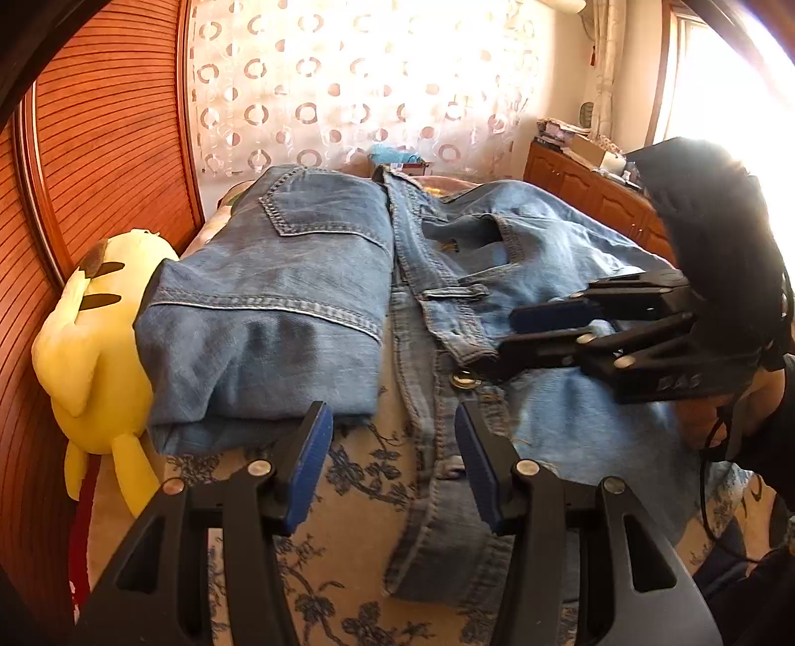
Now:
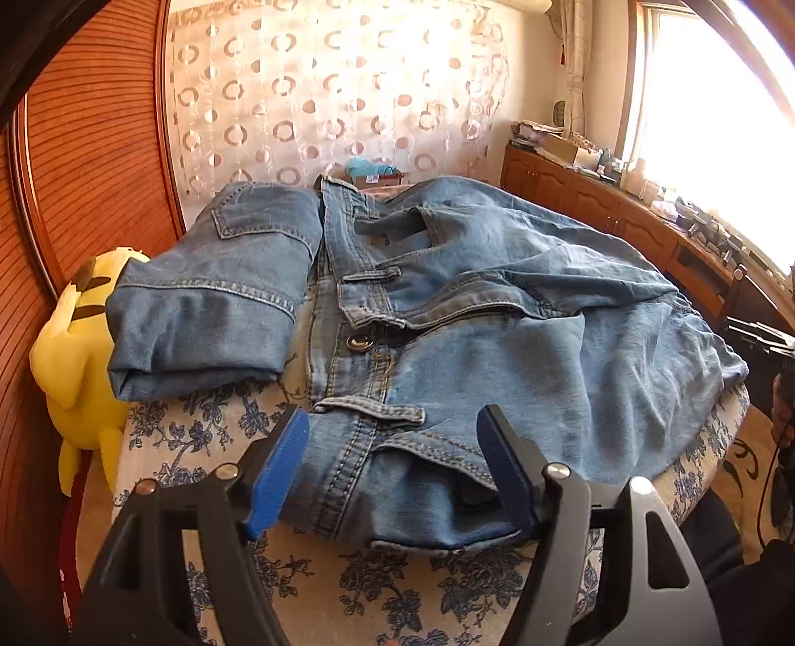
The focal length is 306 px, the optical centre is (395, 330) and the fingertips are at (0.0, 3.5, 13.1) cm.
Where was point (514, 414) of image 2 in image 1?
[618, 462]
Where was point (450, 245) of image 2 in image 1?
[533, 264]
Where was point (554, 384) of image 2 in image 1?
[648, 426]
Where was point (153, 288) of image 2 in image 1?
[207, 308]
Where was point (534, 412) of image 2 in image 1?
[634, 458]
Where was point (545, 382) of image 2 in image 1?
[640, 424]
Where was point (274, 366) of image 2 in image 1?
[371, 411]
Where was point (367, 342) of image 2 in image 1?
[472, 379]
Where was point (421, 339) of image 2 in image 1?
[527, 377]
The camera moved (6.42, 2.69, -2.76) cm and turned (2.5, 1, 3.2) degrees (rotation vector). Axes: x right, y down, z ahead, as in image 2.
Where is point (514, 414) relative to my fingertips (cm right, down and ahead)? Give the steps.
Same point in image 1: (618, 462)
Lens distortion: too large to triangulate
Depth by eye: about 14.7 cm
Right of the camera: about 6.2 cm
Down from the camera: about 4.4 cm
Offset = (right, down, depth) - fingertips = (6.2, 4.4, 14.7) - (0.0, 3.5, 13.1) = (6.2, 0.9, 1.6) cm
Between the fingers? no
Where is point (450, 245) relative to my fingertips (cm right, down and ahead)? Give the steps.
Same point in image 1: (533, 264)
Lens distortion: too large to triangulate
Depth by eye: about 29.0 cm
Right of the camera: about 5.5 cm
Down from the camera: about -8.4 cm
Offset = (right, down, depth) - fingertips = (5.5, -8.4, 29.0) - (0.0, 3.5, 13.1) = (5.5, -11.9, 15.9) cm
Between the fingers? no
